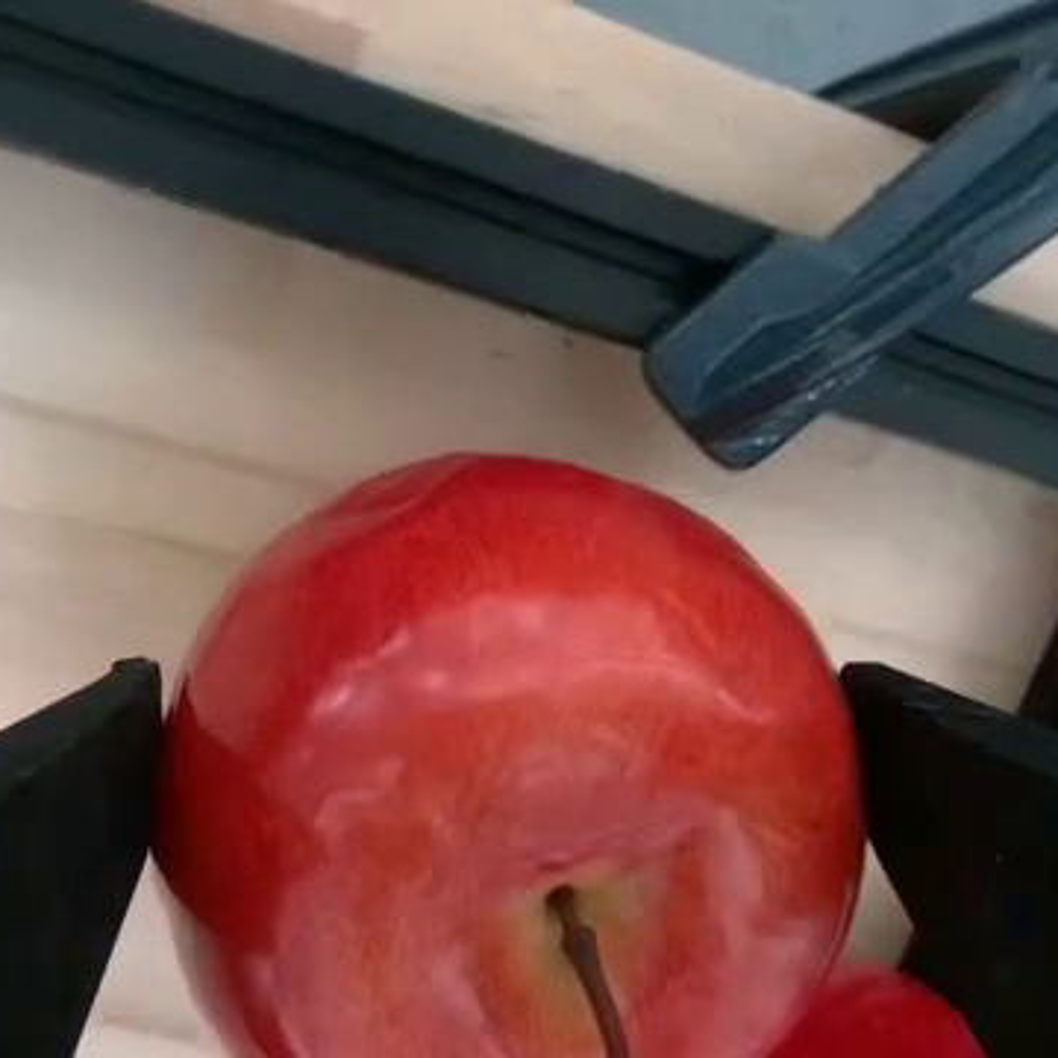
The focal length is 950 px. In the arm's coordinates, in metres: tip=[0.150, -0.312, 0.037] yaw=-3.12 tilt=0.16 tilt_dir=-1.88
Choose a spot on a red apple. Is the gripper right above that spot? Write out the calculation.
Red apple: at (492, 706)
Where the gripper would land: (517, 695)
Error right in the picture: about -0.007 m
Error up in the picture: about 0.010 m
Picture right, in the arm's axes = (cos(yaw), sin(yaw)) = (cos(-3.12), sin(-3.12)) = (-1.000, -0.022)
Picture up, in the arm's axes = (-sin(yaw), cos(yaw)) = (0.022, -1.000)
Move = error right * picture right + error up * picture up = -0.007 * (-1.000, -0.022) + 0.010 * (0.022, -1.000) = (0.007, -0.010) m
Goal = tip + move = (0.150, -0.312) + (0.007, -0.010) = (0.157, -0.322) m
Distance to move = sqrt(0.007^2 + (-0.010)^2) = 0.012 m
Lined up (within 0.02 m)? 0.012 < 0.02, so yes
